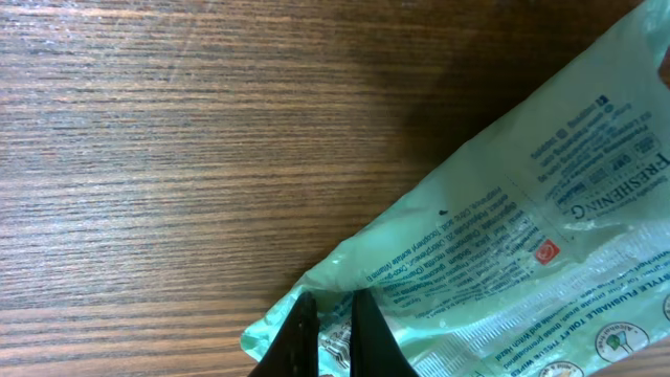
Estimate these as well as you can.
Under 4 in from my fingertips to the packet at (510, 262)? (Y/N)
Y
